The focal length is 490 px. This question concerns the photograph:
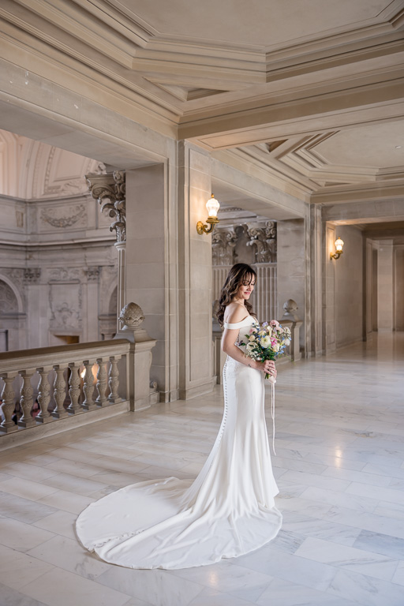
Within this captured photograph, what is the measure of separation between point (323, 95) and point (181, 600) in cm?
584

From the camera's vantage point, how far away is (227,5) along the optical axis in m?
4.76

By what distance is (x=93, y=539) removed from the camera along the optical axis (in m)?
3.05

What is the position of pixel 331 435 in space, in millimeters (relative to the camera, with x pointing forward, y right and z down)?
(5547, 1465, 1492)

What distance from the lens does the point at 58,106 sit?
17.6 feet

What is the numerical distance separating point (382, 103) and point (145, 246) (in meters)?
3.72

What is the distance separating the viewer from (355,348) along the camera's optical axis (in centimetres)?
1480

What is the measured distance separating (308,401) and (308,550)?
4.48 m

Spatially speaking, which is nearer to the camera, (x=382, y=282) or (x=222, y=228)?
(x=222, y=228)

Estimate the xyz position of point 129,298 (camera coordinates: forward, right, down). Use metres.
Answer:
(7.62, -1.13, -0.07)

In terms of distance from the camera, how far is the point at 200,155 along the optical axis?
7.80 metres

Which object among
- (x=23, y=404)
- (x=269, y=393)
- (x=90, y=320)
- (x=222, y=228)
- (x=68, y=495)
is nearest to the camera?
(x=68, y=495)

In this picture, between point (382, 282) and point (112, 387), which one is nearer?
point (112, 387)

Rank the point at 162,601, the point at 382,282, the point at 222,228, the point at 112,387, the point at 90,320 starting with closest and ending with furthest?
1. the point at 162,601
2. the point at 112,387
3. the point at 222,228
4. the point at 90,320
5. the point at 382,282

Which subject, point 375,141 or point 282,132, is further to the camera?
point 375,141

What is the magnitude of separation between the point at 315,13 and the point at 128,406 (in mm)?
5092

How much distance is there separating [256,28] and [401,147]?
538 centimetres

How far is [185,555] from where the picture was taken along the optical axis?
2.82 metres

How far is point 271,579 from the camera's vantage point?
104 inches

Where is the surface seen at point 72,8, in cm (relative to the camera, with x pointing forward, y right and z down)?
(463, -122, -278)

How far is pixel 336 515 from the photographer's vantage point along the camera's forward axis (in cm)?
348

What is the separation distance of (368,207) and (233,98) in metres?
7.12

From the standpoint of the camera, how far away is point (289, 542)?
307 cm
